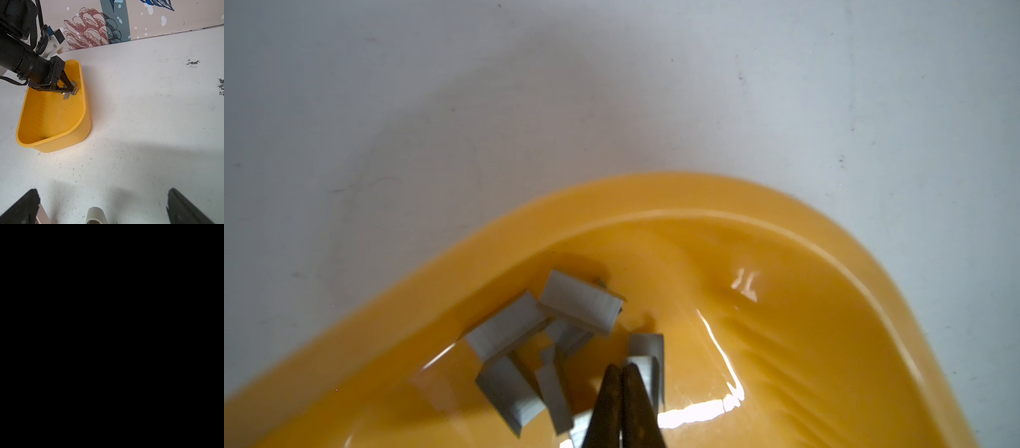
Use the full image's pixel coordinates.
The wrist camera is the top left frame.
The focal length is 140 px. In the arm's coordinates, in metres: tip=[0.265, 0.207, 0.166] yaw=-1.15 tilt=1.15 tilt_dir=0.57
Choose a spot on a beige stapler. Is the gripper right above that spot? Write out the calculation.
Beige stapler: pixel (98, 222)
Spot straight below the gripper: (132, 214)
Offset right in the picture ~ -0.034 m
Offset up in the picture ~ -0.011 m
Picture right, in the arm's axes = (cos(yaw), sin(yaw)) = (cos(-1.15), sin(-1.15)) = (0.408, -0.913)
Picture up, in the arm's axes = (-sin(yaw), cos(yaw)) = (0.913, 0.408)
Move = offset right * picture right + offset up * picture up = -0.034 * (0.408, -0.913) + (-0.011) * (0.913, 0.408) = (-0.024, 0.027) m
Goal = tip + move = (0.265, 0.207) + (-0.024, 0.027) = (0.241, 0.234) m
Distance to move = sqrt((-0.024)**2 + 0.027**2) = 0.036 m
Lined up (within 0.02 m)? 0.036 >= 0.02, so no
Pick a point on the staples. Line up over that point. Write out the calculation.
Staples: pixel (66, 96)
Spot straight below the gripper: (132, 214)
Offset right in the picture ~ -0.153 m
Offset up in the picture ~ 0.279 m
Picture right, in the arm's axes = (cos(yaw), sin(yaw)) = (cos(-1.15), sin(-1.15)) = (0.408, -0.913)
Picture up, in the arm's axes = (-sin(yaw), cos(yaw)) = (0.913, 0.408)
Move = offset right * picture right + offset up * picture up = -0.153 * (0.408, -0.913) + 0.279 * (0.913, 0.408) = (0.192, 0.254) m
Goal = tip + move = (0.265, 0.207) + (0.192, 0.254) = (0.457, 0.461) m
Distance to move = sqrt(0.192**2 + 0.254**2) = 0.318 m
Lined up before moving (within 0.02 m)? 0.318 >= 0.02, so no
